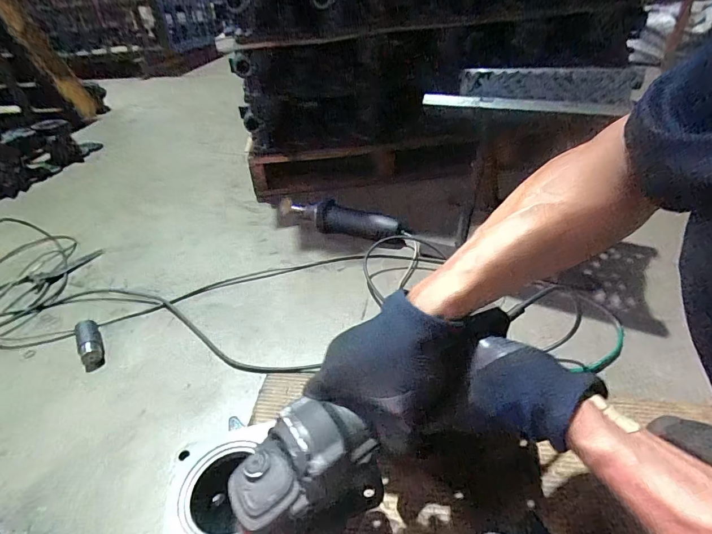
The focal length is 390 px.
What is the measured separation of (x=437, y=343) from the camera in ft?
0.933

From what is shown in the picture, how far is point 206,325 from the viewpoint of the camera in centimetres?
69.4

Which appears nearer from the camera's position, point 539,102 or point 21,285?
point 539,102

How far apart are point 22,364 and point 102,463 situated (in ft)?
0.936

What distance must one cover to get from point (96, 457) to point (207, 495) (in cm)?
22.2

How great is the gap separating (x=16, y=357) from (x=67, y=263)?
26.5cm

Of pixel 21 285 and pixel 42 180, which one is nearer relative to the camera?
pixel 21 285

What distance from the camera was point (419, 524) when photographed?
1.414 ft

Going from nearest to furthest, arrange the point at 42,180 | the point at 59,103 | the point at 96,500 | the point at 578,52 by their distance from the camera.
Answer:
the point at 96,500
the point at 578,52
the point at 42,180
the point at 59,103

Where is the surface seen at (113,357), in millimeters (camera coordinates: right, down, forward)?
(-407, 152, 657)

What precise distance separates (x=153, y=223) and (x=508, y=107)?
0.857 metres

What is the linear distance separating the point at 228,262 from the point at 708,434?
0.805m

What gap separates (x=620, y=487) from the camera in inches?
9.45

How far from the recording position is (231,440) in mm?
386

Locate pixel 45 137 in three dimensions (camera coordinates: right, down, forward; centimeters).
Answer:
(-109.7, -45.6, 138.3)

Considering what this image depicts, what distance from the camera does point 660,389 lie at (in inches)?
21.20

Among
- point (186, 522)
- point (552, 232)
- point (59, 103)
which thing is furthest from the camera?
point (59, 103)

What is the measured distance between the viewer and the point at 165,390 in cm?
59.2

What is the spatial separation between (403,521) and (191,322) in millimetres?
475

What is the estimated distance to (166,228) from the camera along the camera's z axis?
3.159ft

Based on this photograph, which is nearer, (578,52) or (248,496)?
(248,496)

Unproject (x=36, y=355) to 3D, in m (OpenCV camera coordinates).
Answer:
(-0.546, 0.151, 0.669)

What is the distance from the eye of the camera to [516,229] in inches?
12.02
